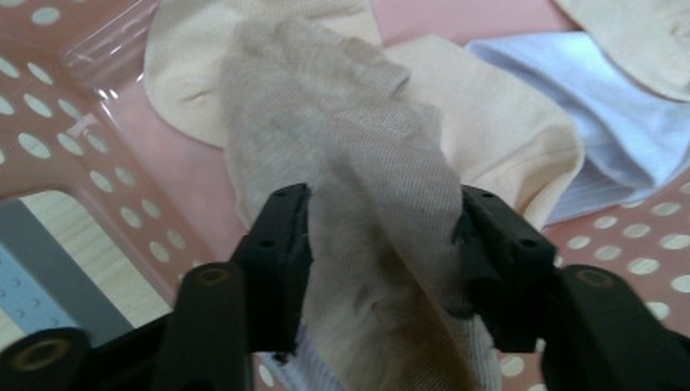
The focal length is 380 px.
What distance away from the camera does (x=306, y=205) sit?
9.7 centimetres

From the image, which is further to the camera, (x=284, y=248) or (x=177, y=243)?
(x=177, y=243)

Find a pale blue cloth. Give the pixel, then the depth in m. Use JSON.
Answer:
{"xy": [623, 125], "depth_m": 0.142}

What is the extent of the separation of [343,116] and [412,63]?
0.068 m

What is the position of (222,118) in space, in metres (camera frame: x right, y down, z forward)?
(-0.052, -0.033, 0.160)

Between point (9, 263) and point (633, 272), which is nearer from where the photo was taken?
point (9, 263)

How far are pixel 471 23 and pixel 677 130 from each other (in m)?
0.097

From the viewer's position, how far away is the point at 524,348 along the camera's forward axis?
0.250 ft

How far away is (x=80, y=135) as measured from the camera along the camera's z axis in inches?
5.22

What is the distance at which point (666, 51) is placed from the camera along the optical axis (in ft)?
0.562

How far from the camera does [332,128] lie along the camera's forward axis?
0.096 meters

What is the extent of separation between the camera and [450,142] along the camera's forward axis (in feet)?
0.493

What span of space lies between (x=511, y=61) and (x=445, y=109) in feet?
0.110

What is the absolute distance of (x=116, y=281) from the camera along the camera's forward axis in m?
0.170

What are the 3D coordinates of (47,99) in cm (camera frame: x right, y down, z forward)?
(-10.2, -3.3, 12.9)

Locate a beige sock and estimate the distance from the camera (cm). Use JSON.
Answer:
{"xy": [493, 125], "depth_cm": 14.8}

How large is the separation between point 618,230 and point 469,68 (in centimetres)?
9.4

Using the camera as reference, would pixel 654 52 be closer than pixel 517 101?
No

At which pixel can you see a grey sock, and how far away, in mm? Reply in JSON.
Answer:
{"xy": [364, 203], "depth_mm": 96}

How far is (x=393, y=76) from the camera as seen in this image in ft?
0.394
